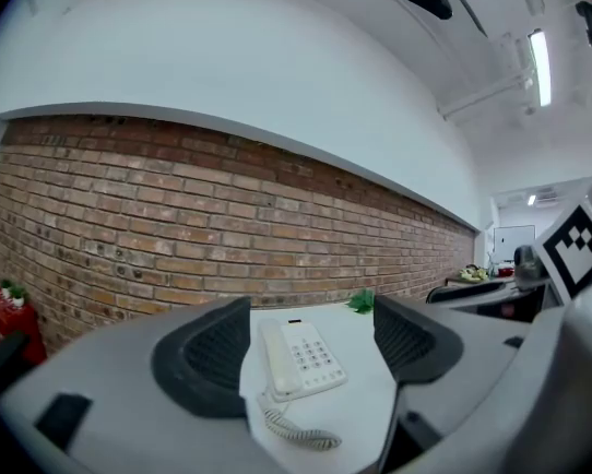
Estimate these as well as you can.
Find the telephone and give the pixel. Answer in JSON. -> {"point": [300, 358]}
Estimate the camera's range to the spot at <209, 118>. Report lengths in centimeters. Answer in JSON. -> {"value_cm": 45.2}
